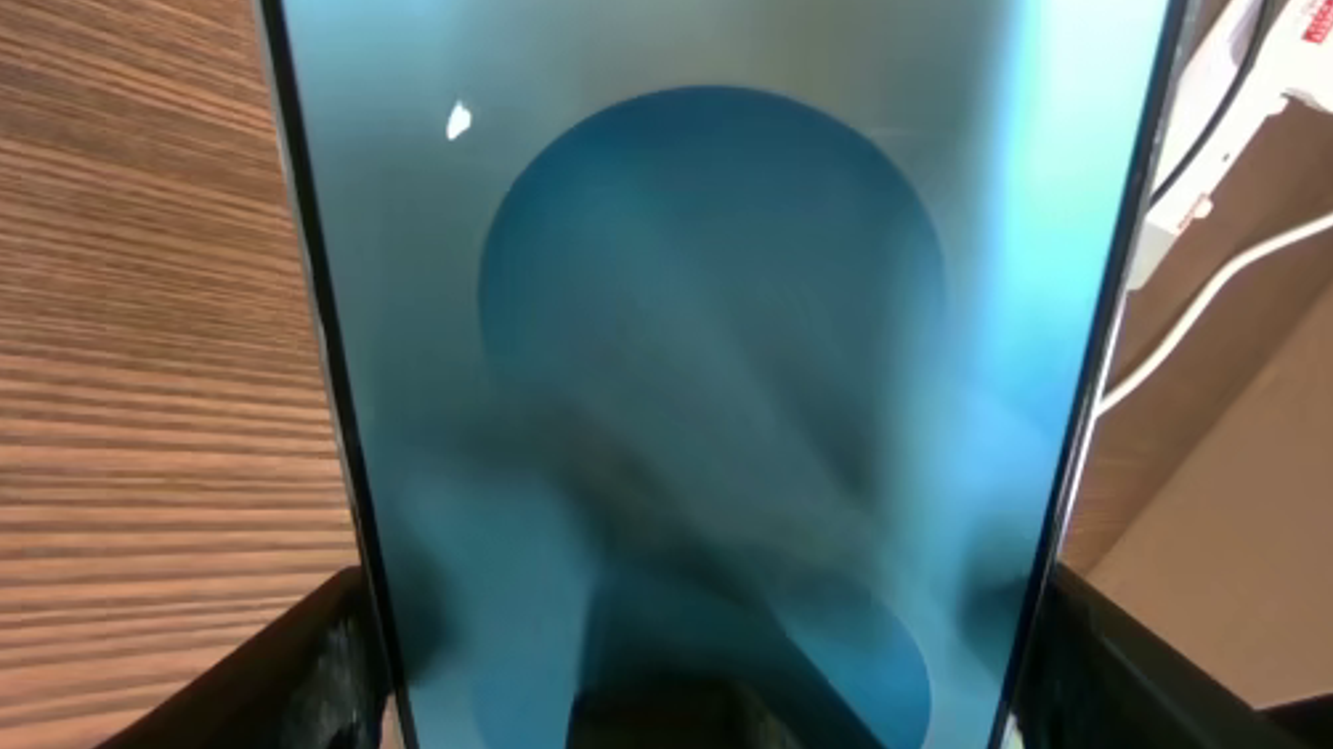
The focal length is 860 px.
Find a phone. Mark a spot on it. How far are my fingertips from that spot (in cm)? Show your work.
Where the fingertips would meet: pixel (694, 615), depth ≈ 9.5 cm
Phone: pixel (720, 81), depth ≈ 7.1 cm
Ahead = object depth − fingertip depth = 7.1 − 9.5 = -2.4 cm
Right of the fingertips ≈ 0.2 cm
Down from the fingertips ≈ -5.3 cm
Total distance = √(ahead² + right² + down²) = √((-2.4)² + 0.2² + (-5.3)²) = 5.8 cm
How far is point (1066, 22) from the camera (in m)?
0.069
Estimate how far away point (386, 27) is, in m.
0.069
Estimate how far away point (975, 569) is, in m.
0.089
